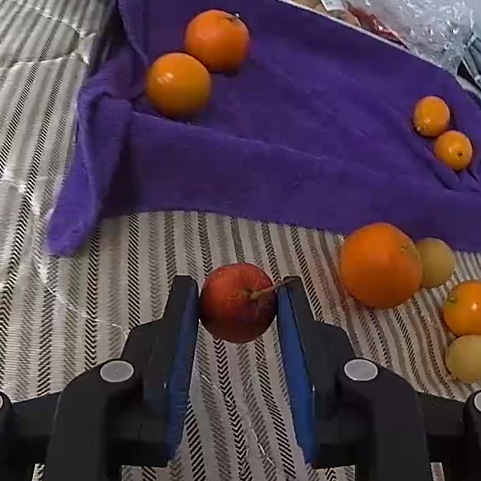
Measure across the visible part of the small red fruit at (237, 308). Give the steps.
True span ≈ 2.2 cm
Opposite edges: (237, 262), (237, 342)
Apparent span = 342 - 262 = 80 px
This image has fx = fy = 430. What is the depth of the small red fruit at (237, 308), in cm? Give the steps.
Depth = focal length × true span / apparent span = 430 × 2.2 / 80 = 11.8 cm
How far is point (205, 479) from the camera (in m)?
0.113
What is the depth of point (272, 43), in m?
0.340
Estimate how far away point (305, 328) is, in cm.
8.9
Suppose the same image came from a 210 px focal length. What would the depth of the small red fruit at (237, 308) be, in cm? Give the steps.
Depth = focal length × true span / apparent span = 210 × 2.2 / 80 = 5.8 cm
